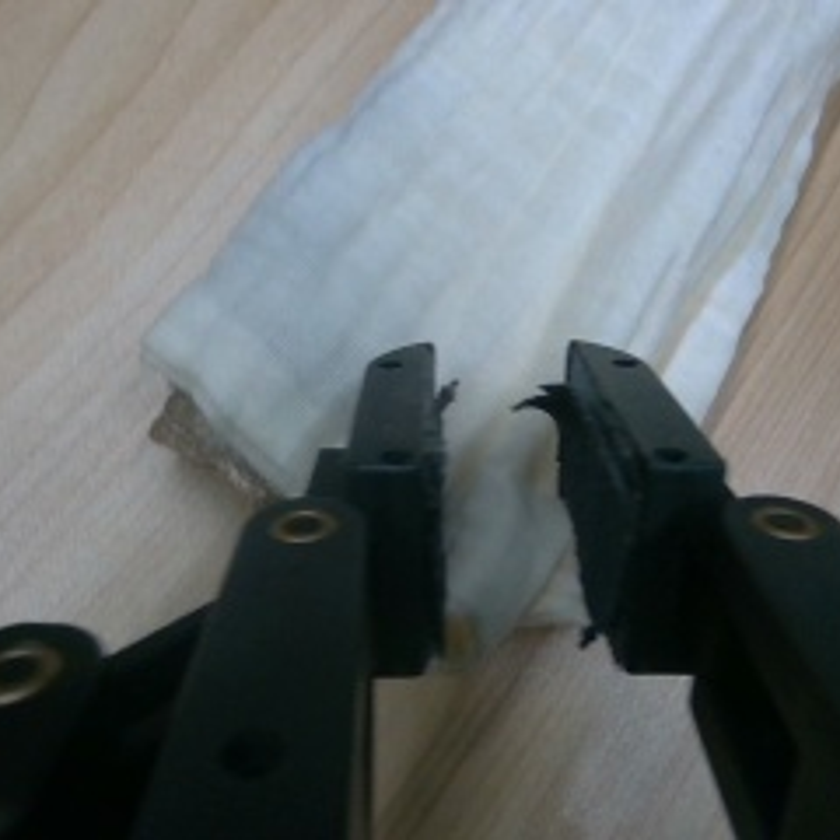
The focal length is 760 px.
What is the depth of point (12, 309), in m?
0.121
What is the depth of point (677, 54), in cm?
14.3
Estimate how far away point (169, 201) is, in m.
0.131
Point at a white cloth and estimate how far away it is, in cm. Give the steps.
Pixel: (537, 201)
Edge pixels: (378, 78), (727, 370)
Size in pixels = sqrt((727 - 378)^2 + (370 - 78)^2) = 455 px
Real size: about 7.9 cm
Depth = focal length * real size / size in pixels = 760 * 7.9 / 455 = 13.2 cm
